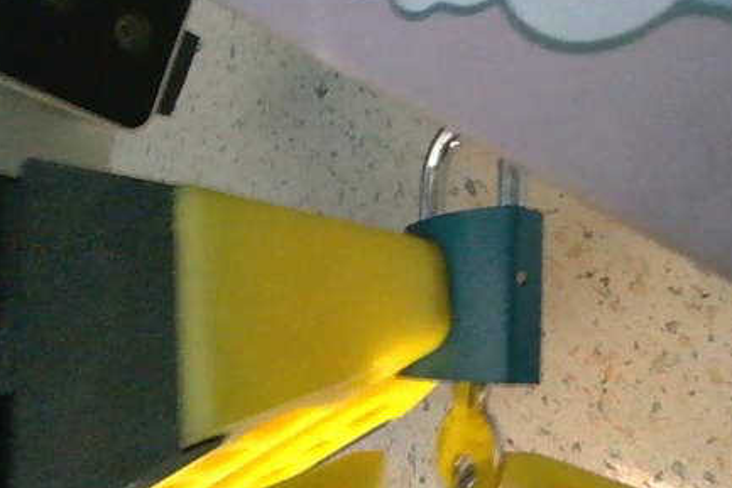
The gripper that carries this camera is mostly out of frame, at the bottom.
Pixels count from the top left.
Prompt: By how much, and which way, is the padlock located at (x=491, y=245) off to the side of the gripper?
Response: For the padlock located at (x=491, y=245): 0.7 centimetres right.

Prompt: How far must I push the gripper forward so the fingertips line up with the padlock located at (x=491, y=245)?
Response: About 1.7 centimetres along the axis.

